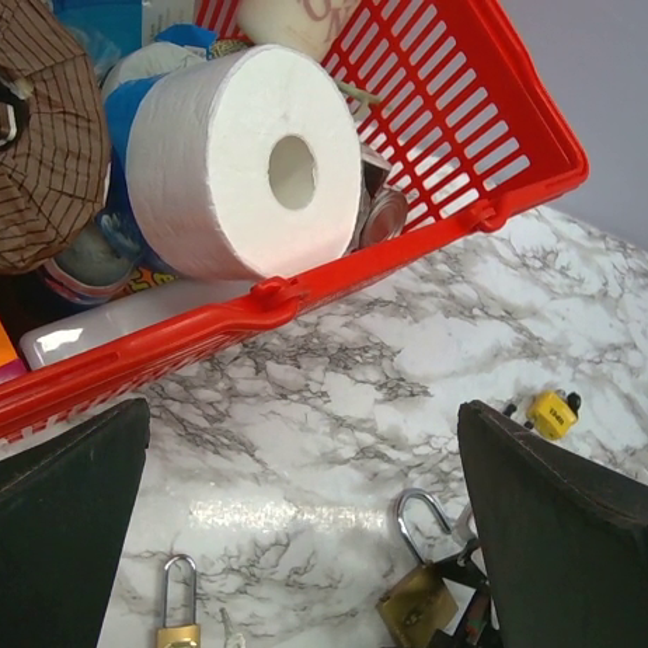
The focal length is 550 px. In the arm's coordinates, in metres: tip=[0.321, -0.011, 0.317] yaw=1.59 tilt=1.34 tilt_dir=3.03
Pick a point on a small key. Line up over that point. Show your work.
Small key: pixel (234, 641)
Where the gripper would land: (113, 526)
Error right in the image ≈ 0.097 m
Error up in the image ≈ -0.076 m
Image right, in the arm's axes = (cos(yaw), sin(yaw)) = (cos(1.59), sin(1.59)) = (-0.019, 1.000)
Image up, in the arm's axes = (-sin(yaw), cos(yaw)) = (-1.000, -0.019)
Move = error right × image right + error up × image up = 0.097 × (-0.019, 1.000) + (-0.076) × (-1.000, -0.019) = (0.074, 0.098) m
Target = tip + move = (0.321, -0.011) + (0.074, 0.098) = (0.395, 0.087) m
Distance to move = √(0.074² + 0.098²) = 0.123 m
Lined up before moving (within 0.02 m)? 0.123 ≥ 0.02, so no
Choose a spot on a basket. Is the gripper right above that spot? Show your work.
Basket: pixel (500, 167)
Where the gripper would land: (113, 526)
Error right in the image ≈ 0.219 m
Error up in the image ≈ 0.261 m
Image right, in the arm's axes = (cos(yaw), sin(yaw)) = (cos(1.59), sin(1.59)) = (-0.019, 1.000)
Image up, in the arm's axes = (-sin(yaw), cos(yaw)) = (-1.000, -0.019)
Move = error right × image right + error up × image up = 0.219 × (-0.019, 1.000) + 0.261 × (-1.000, -0.019) = (-0.265, 0.214) m
Target = tip + move = (0.321, -0.011) + (-0.265, 0.214) = (0.056, 0.203) m
Distance to move = √((-0.265)² + 0.214²) = 0.341 m
Lined up (within 0.02 m)? 0.341 ≥ 0.02, so no
